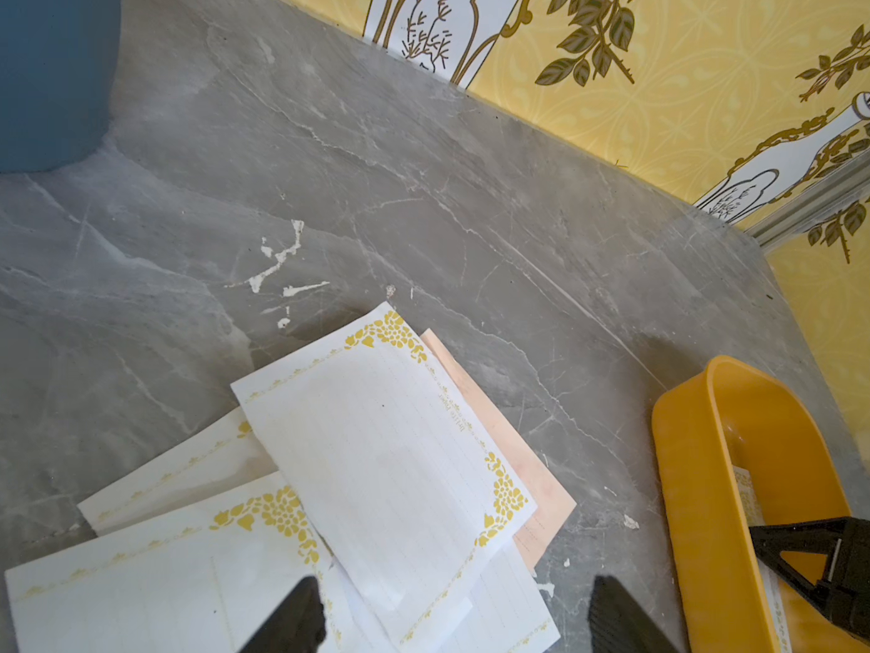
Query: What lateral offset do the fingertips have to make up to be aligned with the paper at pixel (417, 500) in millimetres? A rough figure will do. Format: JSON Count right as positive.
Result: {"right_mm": -18}
